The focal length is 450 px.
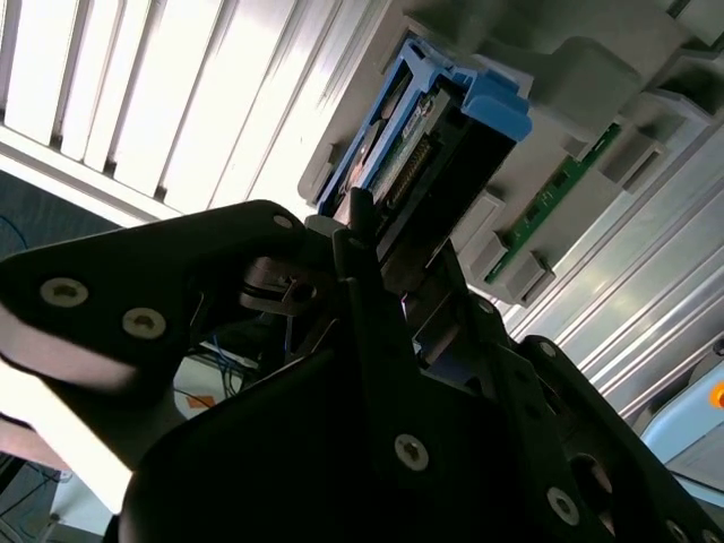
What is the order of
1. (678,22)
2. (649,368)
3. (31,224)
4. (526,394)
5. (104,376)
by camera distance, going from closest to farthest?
(104,376) < (526,394) < (678,22) < (649,368) < (31,224)

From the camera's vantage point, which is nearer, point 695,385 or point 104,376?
point 104,376

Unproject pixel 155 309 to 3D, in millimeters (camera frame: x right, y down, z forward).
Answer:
(-34, 7, 73)

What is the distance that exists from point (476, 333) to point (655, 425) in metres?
0.392

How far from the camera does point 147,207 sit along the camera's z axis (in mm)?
348

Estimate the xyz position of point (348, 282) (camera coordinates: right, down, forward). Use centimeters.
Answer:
(-0.3, 0.3, 9.7)

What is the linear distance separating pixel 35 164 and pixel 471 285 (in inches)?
13.65

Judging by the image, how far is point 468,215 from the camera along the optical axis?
0.326 meters

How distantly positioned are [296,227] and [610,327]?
0.370 m

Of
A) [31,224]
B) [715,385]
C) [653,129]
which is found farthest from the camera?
[31,224]

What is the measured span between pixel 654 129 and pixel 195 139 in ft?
1.041

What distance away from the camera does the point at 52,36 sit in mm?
289

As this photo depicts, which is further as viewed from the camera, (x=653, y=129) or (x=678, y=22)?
(x=653, y=129)

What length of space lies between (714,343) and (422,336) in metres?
0.398

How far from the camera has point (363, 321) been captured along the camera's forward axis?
3.45 inches

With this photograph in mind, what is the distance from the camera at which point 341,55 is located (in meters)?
0.289

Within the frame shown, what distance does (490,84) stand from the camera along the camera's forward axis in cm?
11.3

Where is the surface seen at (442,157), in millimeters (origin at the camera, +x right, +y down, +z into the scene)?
(22, -30, 122)

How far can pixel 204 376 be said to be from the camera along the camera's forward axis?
1377 mm

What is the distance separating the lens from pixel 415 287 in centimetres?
13.9

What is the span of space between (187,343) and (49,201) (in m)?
1.451

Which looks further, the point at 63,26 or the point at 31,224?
the point at 31,224

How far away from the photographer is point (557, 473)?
0.245 feet
